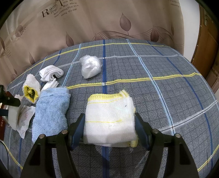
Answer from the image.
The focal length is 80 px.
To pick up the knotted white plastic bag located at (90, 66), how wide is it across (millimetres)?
43
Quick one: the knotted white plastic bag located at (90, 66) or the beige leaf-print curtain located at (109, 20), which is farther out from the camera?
beige leaf-print curtain
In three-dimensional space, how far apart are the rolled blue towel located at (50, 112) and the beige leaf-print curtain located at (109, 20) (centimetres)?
38.6
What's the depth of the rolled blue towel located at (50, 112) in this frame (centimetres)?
10.5
